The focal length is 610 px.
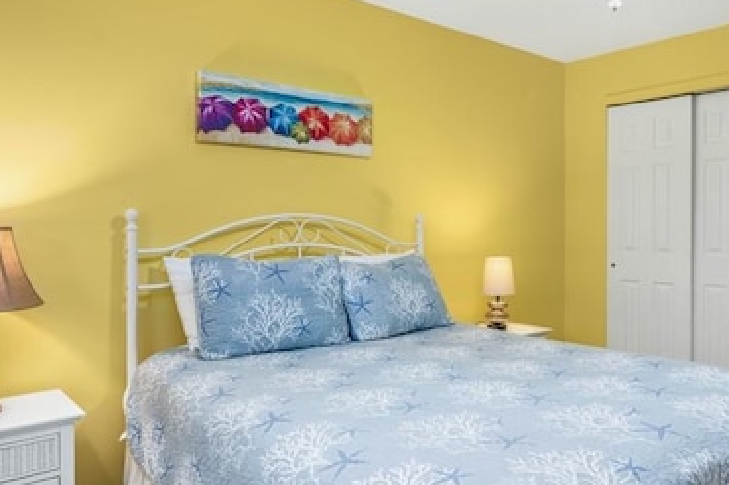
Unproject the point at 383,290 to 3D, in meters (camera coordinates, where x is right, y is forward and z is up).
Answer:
(0.10, 2.75, -0.21)

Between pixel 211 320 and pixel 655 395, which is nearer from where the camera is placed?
pixel 655 395

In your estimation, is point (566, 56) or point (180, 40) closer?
point (180, 40)

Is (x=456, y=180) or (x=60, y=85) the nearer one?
(x=60, y=85)

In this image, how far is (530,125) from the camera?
166 inches

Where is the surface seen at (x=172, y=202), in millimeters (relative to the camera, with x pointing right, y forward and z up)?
(-814, 2860, 181)

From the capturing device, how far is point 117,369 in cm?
275

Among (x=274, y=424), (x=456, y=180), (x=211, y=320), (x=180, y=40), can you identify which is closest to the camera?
(x=274, y=424)

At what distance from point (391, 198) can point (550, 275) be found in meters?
1.58

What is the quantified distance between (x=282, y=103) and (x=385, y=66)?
711mm

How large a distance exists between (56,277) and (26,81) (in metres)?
0.75

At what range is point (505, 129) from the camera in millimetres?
4054

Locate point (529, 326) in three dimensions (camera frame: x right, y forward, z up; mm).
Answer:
(1133, 4069, -573)

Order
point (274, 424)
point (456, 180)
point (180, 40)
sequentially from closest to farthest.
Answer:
point (274, 424)
point (180, 40)
point (456, 180)

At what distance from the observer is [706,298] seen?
3601mm

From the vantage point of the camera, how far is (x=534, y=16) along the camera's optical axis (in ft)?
11.4

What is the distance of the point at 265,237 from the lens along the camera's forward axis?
10.1ft

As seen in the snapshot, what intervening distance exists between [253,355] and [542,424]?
1.25 m

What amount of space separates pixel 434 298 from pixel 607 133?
83.5 inches

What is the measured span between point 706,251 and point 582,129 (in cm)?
128

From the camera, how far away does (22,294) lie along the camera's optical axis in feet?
7.29

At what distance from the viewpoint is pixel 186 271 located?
2.66m

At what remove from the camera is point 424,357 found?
230 centimetres
